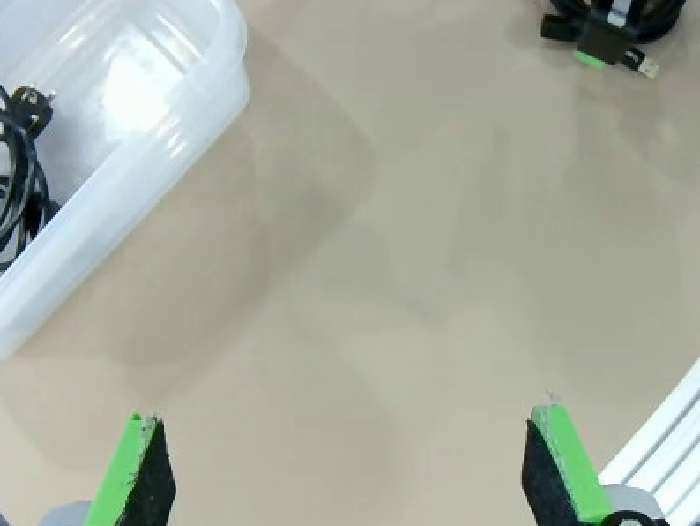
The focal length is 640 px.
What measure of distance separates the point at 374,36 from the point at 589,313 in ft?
0.814

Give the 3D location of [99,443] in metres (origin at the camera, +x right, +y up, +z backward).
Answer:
(-0.185, -0.134, -0.436)

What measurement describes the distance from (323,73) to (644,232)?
25.4cm

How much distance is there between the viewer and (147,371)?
0.438m

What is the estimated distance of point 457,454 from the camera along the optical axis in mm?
410

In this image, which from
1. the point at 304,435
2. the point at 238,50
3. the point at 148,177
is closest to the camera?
the point at 238,50

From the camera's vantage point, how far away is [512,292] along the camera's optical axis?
417mm

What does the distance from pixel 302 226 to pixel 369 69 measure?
0.403 feet

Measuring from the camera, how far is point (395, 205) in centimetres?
43.1

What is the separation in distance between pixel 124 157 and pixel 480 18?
272mm

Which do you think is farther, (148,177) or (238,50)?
(148,177)

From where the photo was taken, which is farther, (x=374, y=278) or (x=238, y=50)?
(x=374, y=278)

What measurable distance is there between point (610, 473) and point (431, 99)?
36.9 cm

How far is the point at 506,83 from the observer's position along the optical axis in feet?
1.417

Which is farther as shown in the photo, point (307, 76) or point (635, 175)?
point (307, 76)

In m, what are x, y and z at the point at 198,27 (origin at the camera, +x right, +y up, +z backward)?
(-0.109, 0.168, -0.428)

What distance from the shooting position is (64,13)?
1.472 ft

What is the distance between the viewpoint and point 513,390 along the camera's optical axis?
41.0 cm

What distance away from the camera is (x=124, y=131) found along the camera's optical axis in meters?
0.455

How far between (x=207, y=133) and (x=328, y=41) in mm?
116

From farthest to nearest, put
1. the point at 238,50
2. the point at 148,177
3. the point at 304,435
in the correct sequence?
the point at 304,435 → the point at 148,177 → the point at 238,50

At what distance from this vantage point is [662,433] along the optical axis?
1.733 ft

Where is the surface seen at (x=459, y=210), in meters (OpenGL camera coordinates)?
(0.074, 0.035, -0.426)
